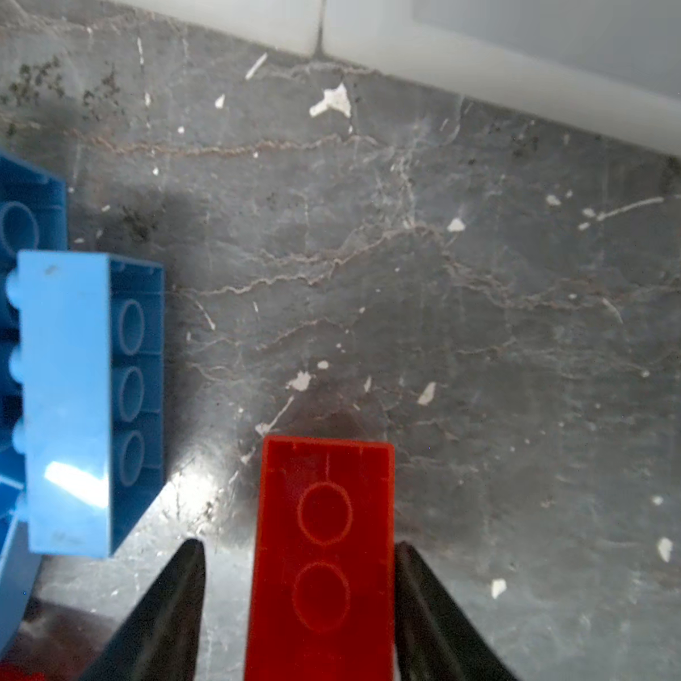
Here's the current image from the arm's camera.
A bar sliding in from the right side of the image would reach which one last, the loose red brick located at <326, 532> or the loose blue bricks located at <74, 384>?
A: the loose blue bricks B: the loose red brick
A

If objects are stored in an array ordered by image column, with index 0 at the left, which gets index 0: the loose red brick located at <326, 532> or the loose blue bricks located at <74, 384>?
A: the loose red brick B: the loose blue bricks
B

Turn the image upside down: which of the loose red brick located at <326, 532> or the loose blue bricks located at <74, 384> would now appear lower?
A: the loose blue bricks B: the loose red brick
A

